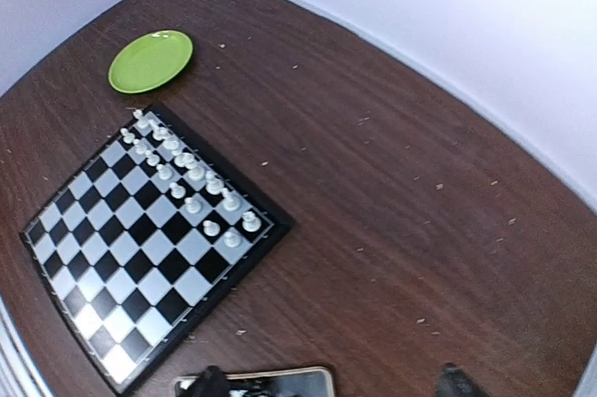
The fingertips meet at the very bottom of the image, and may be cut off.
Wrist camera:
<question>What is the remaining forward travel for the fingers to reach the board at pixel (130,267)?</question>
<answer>Approx. 21.8 centimeters.</answer>
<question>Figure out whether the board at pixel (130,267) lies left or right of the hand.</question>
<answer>Left, I think.</answer>
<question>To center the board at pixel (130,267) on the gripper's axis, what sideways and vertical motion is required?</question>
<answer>It's 22.5 centimeters to the left and 11.7 centimeters down.</answer>
